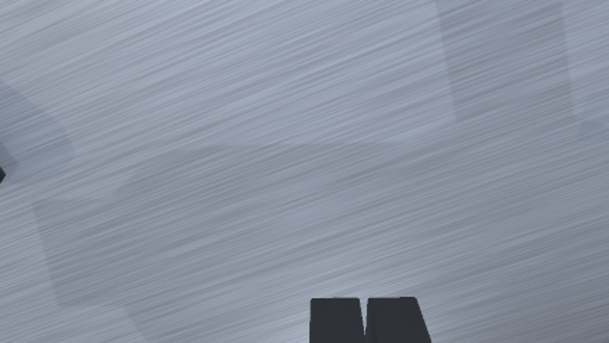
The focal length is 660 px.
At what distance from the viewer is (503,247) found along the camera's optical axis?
13.8cm

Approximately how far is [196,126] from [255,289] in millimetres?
40

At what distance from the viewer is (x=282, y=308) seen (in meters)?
0.144

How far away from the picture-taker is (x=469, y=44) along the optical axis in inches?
4.53

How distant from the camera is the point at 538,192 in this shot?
0.132 m

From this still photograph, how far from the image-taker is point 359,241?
136 mm

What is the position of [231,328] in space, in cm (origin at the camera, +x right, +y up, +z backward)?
(-1.6, -3.5, -14.7)

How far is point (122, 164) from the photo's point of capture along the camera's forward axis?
124mm

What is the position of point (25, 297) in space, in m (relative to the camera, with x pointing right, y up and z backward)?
(-0.060, -0.027, -0.140)

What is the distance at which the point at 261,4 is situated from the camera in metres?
0.110

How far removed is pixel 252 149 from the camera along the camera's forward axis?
12.4 cm

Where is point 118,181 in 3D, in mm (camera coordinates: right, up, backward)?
(-36, -2, -126)

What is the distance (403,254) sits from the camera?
5.44 inches
